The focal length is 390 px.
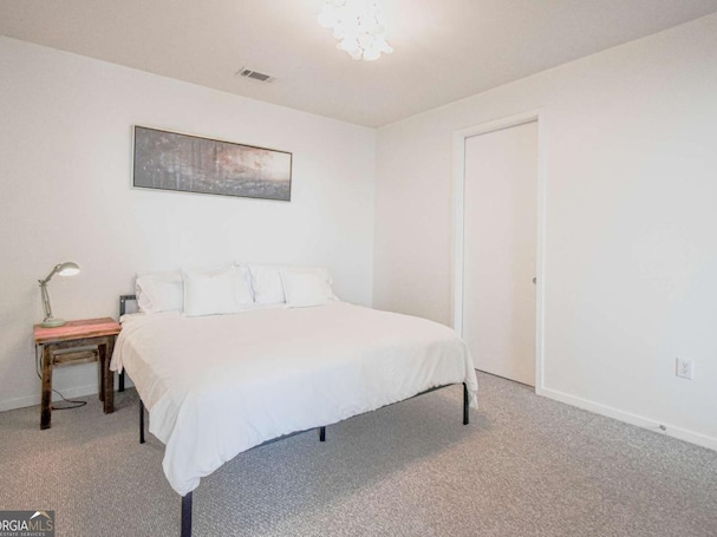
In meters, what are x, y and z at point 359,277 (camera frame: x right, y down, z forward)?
(0.01, 0.11, 4.64)

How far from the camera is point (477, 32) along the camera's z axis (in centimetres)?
252

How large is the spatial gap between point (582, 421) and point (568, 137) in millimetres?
2069

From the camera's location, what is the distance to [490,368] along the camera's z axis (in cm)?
370

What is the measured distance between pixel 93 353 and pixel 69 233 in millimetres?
928

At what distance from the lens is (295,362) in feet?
5.87

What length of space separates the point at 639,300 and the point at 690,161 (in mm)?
915

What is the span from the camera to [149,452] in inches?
85.5

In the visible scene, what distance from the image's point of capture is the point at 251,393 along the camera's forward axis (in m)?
1.59

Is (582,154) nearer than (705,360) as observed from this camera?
No

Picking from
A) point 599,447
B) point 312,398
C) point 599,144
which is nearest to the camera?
point 312,398

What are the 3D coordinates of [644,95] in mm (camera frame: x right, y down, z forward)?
(1891, -1149, 2596)

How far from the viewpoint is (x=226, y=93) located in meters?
3.57

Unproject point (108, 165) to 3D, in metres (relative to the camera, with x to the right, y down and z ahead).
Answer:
(-1.98, -0.81, 3.03)

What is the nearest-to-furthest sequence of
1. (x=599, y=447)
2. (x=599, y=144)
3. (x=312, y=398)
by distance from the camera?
(x=312, y=398) < (x=599, y=447) < (x=599, y=144)

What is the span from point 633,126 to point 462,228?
1.57 metres

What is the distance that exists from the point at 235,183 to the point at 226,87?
0.84 meters

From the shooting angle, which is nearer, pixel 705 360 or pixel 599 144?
pixel 705 360

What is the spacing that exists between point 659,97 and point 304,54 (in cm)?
241

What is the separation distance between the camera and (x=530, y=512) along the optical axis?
67.3 inches

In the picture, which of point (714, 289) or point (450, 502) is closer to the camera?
point (450, 502)

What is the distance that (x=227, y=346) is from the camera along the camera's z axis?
200cm

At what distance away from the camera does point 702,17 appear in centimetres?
235
